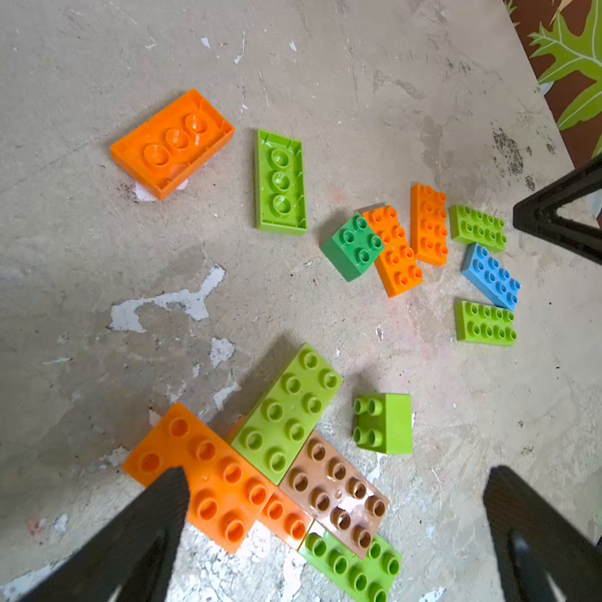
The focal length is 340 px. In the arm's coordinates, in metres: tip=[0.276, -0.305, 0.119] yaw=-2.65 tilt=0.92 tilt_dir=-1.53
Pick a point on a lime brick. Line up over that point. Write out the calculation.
Lime brick: pixel (384, 412)
Going straight down, the gripper lands at: (254, 457)
Offset right in the image ≈ 0.072 m
Offset up in the image ≈ 0.020 m
Image right, in the arm's axes = (cos(yaw), sin(yaw)) = (cos(-2.65), sin(-2.65)) = (-0.882, -0.472)
Image up, in the arm's axes = (-sin(yaw), cos(yaw)) = (0.472, -0.882)
Move = offset right × image right + offset up × image up = 0.072 × (-0.882, -0.472) + 0.020 × (0.472, -0.882) = (-0.054, -0.052) m
Goal = tip + move = (0.276, -0.305) + (-0.054, -0.052) = (0.222, -0.357) m
Distance to move = √((-0.054)² + (-0.052)²) = 0.075 m
Already lined up (within 0.02 m)? 0.075 ≥ 0.02, so no
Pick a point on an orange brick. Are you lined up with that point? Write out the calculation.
Orange brick: pixel (176, 141)
Going straight down, the gripper lands at: (254, 457)
Offset right in the image ≈ -0.057 m
Offset up in the image ≈ 0.158 m
Image right, in the arm's axes = (cos(yaw), sin(yaw)) = (cos(-2.65), sin(-2.65)) = (-0.882, -0.472)
Image up, in the arm's axes = (-sin(yaw), cos(yaw)) = (0.472, -0.882)
Move = offset right × image right + offset up × image up = -0.057 × (-0.882, -0.472) + 0.158 × (0.472, -0.882) = (0.125, -0.112) m
Goal = tip + move = (0.276, -0.305) + (0.125, -0.112) = (0.401, -0.417) m
Distance to move = √(0.125² + (-0.112)²) = 0.168 m
Lined up (within 0.02 m)? 0.168 ≥ 0.02, so no
